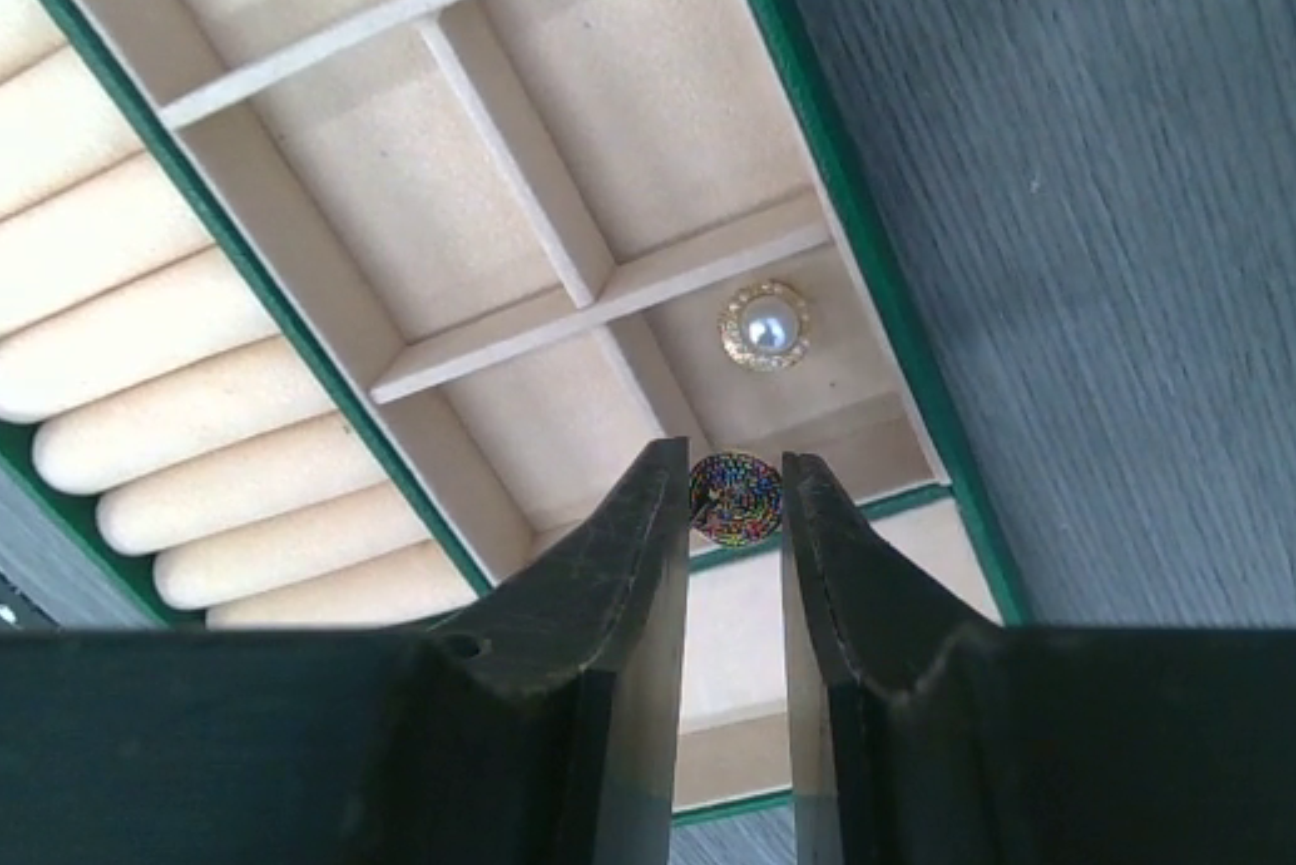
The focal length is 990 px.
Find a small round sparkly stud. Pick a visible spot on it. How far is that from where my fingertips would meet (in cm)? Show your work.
Where the fingertips would meet: pixel (732, 476), depth ~ 14.9 cm
Small round sparkly stud: pixel (765, 322), depth ~ 15.6 cm
Forward = object depth - fingertip depth = 15.6 - 14.9 = 0.7 cm
Right of the fingertips ~ 0.5 cm
Down from the fingertips ~ -2.4 cm
Total distance = sqrt(forward**2 + right**2 + down**2) = sqrt(0.7**2 + 0.5**2 + (-2.4)**2) = 2.5 cm
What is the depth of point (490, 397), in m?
0.17
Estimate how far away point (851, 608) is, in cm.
8.5
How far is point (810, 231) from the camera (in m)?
0.14
